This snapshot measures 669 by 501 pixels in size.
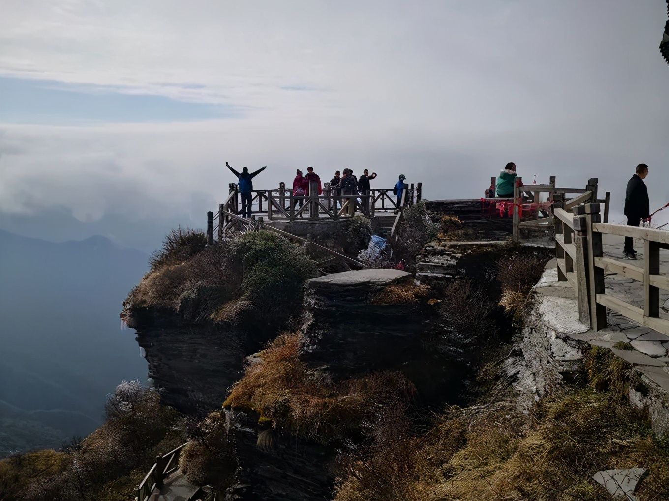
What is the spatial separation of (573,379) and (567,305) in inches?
53.1

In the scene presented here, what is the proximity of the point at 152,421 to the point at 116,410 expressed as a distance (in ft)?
7.78

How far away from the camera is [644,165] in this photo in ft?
26.5

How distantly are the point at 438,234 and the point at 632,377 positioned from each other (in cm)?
1175

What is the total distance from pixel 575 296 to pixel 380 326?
446 cm

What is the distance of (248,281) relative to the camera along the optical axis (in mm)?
16234

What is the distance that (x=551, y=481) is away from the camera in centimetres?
483

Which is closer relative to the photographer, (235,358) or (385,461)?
(385,461)

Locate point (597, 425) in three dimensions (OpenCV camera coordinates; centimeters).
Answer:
(260, 173, 515)

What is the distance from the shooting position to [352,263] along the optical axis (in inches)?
726

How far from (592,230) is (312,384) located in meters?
6.96

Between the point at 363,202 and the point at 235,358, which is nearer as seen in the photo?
the point at 235,358

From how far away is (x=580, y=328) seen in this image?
20.5 feet

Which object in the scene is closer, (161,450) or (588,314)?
(588,314)

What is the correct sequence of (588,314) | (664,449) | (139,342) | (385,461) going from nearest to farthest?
(664,449)
(588,314)
(385,461)
(139,342)

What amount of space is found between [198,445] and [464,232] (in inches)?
400

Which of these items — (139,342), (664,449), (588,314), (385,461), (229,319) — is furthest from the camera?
(139,342)

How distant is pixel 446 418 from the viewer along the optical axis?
9156 millimetres

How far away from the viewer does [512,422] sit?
6738 mm

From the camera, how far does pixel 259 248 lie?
16.6 metres

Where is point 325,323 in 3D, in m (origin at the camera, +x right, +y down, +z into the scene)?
(-0.20, 1.61, 11.44)

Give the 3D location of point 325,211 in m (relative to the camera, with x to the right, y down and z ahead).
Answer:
(-0.32, -1.45, 19.33)

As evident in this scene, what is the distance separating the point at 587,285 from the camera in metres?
6.19
